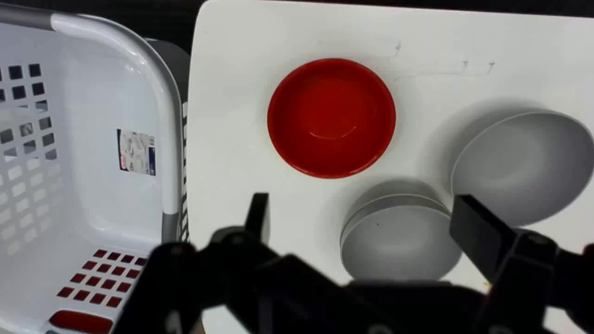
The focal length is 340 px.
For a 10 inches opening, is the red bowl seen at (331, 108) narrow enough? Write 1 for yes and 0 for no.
1
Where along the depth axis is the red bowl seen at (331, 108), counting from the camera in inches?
19 inches
